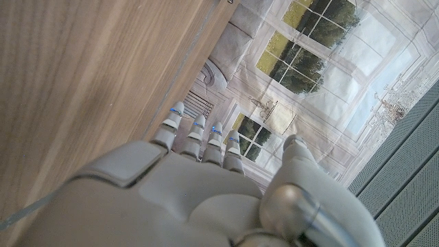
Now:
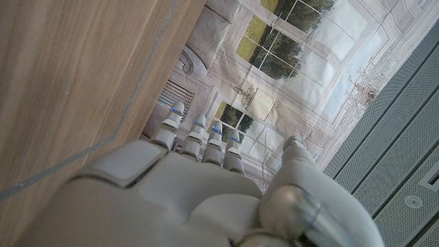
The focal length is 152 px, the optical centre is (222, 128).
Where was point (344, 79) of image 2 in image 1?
[370, 95]
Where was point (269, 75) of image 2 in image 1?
[289, 89]
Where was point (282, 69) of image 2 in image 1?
[304, 84]
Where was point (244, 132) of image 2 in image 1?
[261, 145]
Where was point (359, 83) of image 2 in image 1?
[386, 100]
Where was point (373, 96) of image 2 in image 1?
[402, 114]
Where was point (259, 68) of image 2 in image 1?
[279, 82]
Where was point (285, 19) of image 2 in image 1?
[308, 35]
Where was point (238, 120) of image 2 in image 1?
[255, 133]
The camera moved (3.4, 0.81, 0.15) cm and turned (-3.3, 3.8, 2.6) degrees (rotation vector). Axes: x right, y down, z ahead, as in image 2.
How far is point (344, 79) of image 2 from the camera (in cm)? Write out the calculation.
In image 1: (370, 95)
Lens distortion: small
With the camera's turn undone = (370, 95) rotated by (3.3, -3.8, -2.6) degrees = (352, 82)
Shift in x = 352 - 344 = 8 px, too small to triangulate
Depth by eye ≈ 67.5 cm
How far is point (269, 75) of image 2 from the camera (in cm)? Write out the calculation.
In image 1: (289, 89)
Lens distortion: small
With the camera's turn undone = (289, 89) rotated by (3.3, -3.8, -2.6) degrees = (276, 78)
Shift in x = 276 - 269 = 7 px, too small to triangulate
Depth by eye ≈ 68.0 cm
